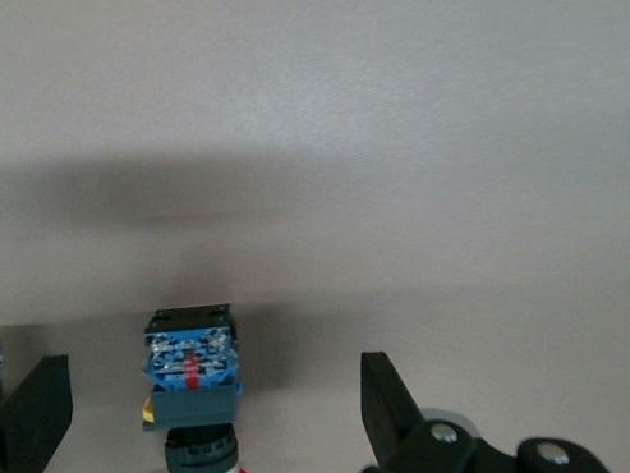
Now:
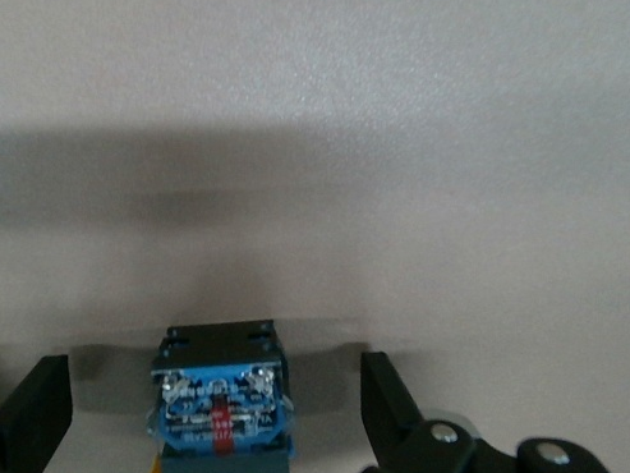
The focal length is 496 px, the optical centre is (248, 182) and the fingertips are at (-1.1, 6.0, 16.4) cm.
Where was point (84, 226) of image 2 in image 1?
[98, 241]
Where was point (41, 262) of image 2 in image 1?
[68, 265]
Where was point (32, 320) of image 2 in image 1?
[63, 305]
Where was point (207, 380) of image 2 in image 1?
[180, 339]
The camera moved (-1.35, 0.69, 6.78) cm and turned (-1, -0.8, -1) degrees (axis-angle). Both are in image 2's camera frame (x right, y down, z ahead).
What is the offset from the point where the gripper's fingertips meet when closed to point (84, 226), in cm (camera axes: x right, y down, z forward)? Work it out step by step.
Match in image 1: (98, 241)
Lens distortion: small
Corrected for the turn = (98, 241) rotated by (1, 0.8, 1) degrees = (105, 229)
Parallax in x = 105 - 84 = 21 px
Pixels from centre = 105 - 248 = -143 px
Depth = (focal length * move right - pixels from centre * move ahead) / parallax = (496 * (-1.35) - (-143) * 6.78) / 21 = (-669.6 - (-969.54)) / 21 = 299.94 / 21 = 14.3 cm
Right of the camera = (x - centre x) * depth / focal length = (84 - 248) * 14.3 / 496 = -4.7 cm
Down from the camera = (y - centre y) * depth / focal length = (226 - 182) * 14.3 / 496 = 1.3 cm
From the fingertips = (right, down, depth) - fingertips = (-4.7, 1.3, 14.3) - (-1.1, 6.0, 16.4) = (-3.6, -4.7, -2.1) cm
Between the fingers? no
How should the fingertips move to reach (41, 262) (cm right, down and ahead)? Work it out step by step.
Match in image 1: (68, 265)
Lens distortion: small
Corrected for the turn = (68, 265) rotated by (1, 0.8, 1) degrees = (75, 253)
Parallax in x = 75 - 41 = 34 px
Pixels from centre = 75 - 248 = -173 px
Depth = (focal length * move right - pixels from centre * move ahead) / parallax = (496 * (-1.35) - (-173) * 6.78) / 34 = (-669.6 - (-1172.94)) / 34 = 503.34 / 34 = 14.8 cm
Right of the camera = (x - centre x) * depth / focal length = (41 - 248) * 14.8 / 496 = -6.2 cm
Down from the camera = (y - centre y) * depth / focal length = (262 - 182) * 14.8 / 496 = 2.4 cm
From the fingertips = (right, down, depth) - fingertips = (-6.2, 2.4, 14.8) - (-1.1, 6.0, 16.4) = (-5.1, -3.6, -1.6) cm
Between the fingers? no
